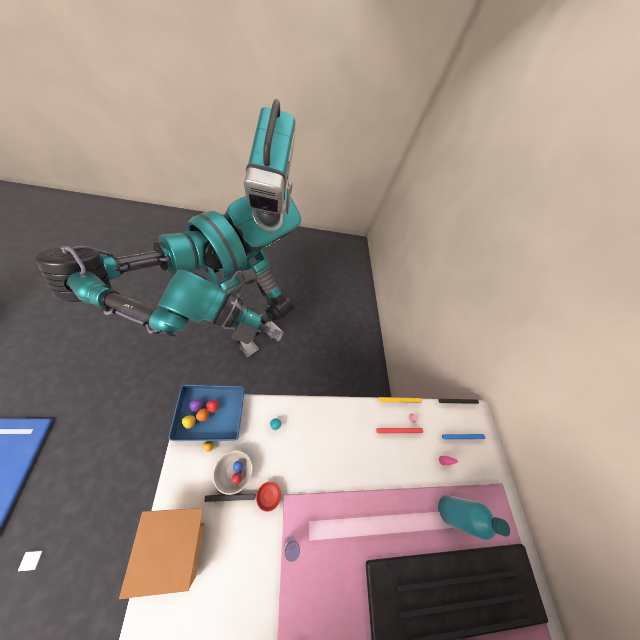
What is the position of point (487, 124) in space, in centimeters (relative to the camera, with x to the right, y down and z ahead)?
(72.6, -84.8, 104.5)

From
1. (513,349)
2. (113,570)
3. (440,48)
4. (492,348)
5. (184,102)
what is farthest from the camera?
(184,102)

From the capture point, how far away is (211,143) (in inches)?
65.12

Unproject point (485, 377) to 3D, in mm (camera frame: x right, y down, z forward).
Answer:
(654, 227, 952)

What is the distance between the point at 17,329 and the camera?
140.0 centimetres

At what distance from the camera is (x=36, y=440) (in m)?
1.17

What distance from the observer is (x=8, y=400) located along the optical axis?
4.069 ft

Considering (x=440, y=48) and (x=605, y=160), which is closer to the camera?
(x=605, y=160)

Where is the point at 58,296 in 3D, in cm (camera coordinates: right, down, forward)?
(-51.2, -4.6, 47.2)

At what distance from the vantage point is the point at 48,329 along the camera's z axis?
143.2 cm

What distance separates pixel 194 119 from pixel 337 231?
132.6 cm

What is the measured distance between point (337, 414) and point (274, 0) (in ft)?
6.12

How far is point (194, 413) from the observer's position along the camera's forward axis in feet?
2.35

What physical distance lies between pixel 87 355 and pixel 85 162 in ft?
4.70

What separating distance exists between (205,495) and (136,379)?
1.09 meters

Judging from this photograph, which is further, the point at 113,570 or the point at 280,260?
the point at 280,260

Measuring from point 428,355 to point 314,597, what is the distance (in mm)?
1058

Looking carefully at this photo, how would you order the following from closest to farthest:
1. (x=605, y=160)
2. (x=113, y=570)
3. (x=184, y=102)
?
(x=605, y=160), (x=113, y=570), (x=184, y=102)

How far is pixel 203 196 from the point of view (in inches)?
78.58

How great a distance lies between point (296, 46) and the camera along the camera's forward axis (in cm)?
126.3

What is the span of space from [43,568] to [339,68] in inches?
108.76

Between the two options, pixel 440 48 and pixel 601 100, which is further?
pixel 440 48

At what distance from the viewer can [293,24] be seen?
3.930ft
